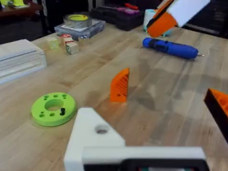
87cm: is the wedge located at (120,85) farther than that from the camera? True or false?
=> False
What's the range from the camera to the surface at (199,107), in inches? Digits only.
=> 16.4
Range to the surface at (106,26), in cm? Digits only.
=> 84.8
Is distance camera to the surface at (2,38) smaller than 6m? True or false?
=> True
